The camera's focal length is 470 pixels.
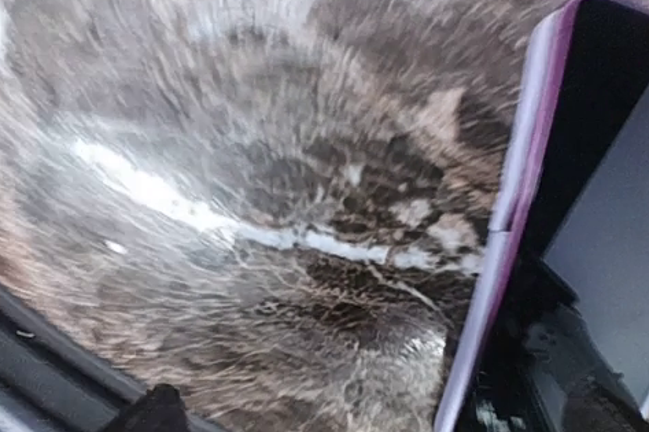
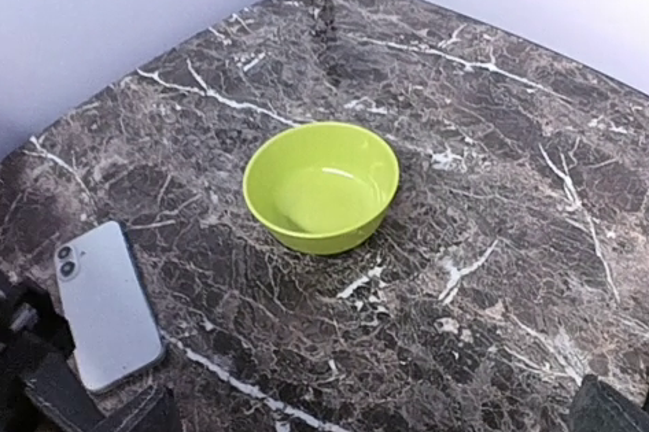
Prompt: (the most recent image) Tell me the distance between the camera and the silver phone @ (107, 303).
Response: The estimated depth of the silver phone @ (107, 303) from the camera is 31.1 cm.

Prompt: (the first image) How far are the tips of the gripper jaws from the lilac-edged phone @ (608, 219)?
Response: The Euclidean distance from the gripper fingertips to the lilac-edged phone @ (608, 219) is 9.3 cm.

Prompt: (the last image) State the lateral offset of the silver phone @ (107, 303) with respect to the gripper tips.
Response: Lining my fingers up with the silver phone @ (107, 303) takes a sideways move of 20.6 cm left.

